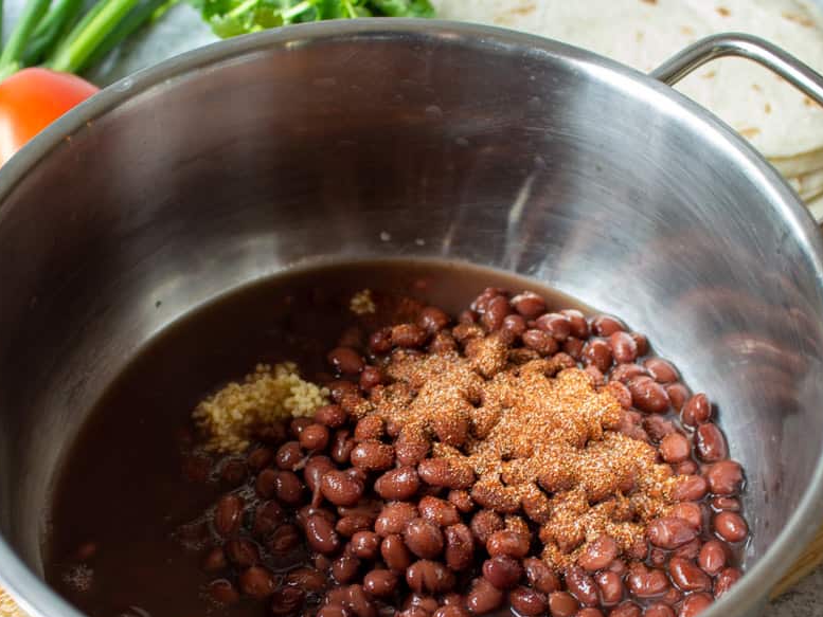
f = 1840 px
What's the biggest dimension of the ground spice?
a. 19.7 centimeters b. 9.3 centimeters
b
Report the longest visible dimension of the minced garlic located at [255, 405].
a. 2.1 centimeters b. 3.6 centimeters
b
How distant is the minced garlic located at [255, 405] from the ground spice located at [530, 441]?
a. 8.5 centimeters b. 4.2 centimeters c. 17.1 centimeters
a
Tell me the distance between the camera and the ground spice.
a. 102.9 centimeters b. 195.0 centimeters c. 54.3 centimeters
c
